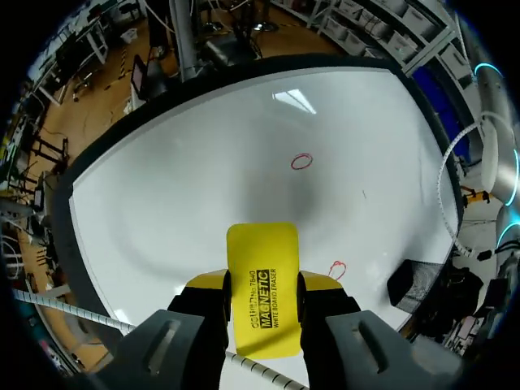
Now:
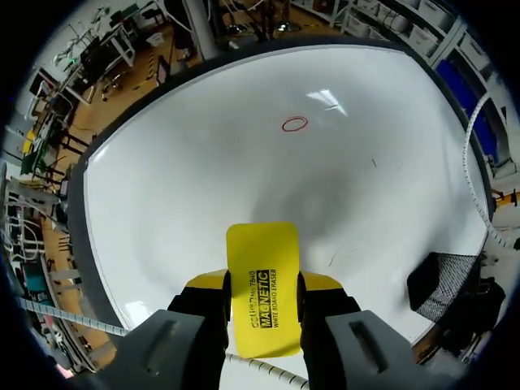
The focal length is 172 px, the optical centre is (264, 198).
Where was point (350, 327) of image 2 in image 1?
on the gripper
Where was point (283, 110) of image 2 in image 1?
[286, 145]
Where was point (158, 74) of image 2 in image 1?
[133, 75]
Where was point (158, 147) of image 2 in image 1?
[160, 179]
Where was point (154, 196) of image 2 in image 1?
[165, 232]
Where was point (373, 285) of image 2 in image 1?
[359, 287]
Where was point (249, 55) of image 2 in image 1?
[248, 76]
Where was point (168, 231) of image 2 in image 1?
[186, 266]
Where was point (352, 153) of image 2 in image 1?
[343, 186]
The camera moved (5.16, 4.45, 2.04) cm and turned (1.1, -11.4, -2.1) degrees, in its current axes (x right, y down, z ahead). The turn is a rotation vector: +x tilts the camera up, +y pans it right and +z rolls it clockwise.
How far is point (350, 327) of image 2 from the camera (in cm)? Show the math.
In image 1: it moves with the camera, so can't triangulate
Depth by eye ≈ 4.1 cm
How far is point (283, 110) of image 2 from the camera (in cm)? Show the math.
In image 1: (286, 145)
Lens distortion: too large to triangulate
Depth by eye ≈ 19.1 cm
